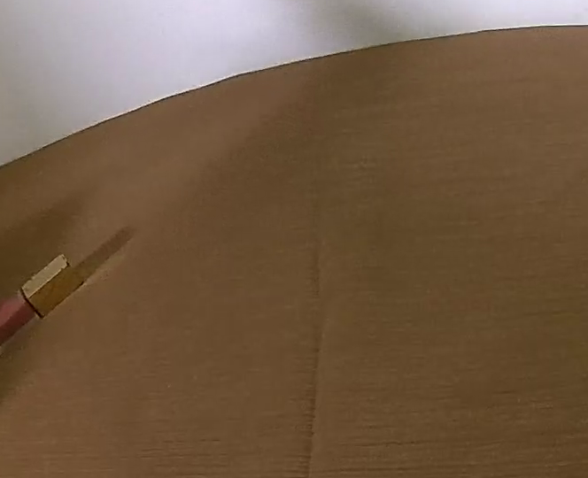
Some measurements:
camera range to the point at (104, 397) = 25.9 cm
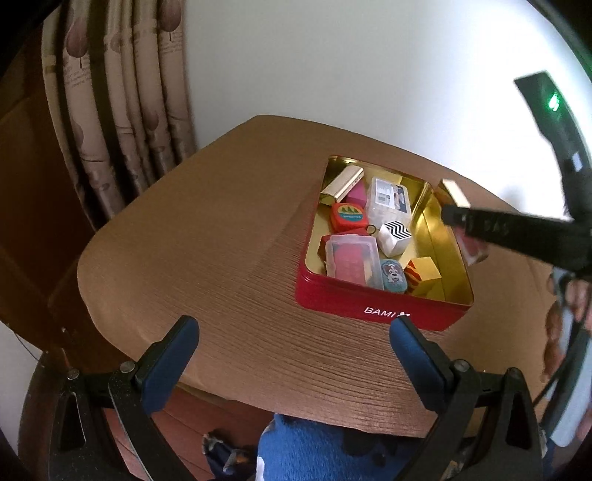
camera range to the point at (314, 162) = 43.8 cm
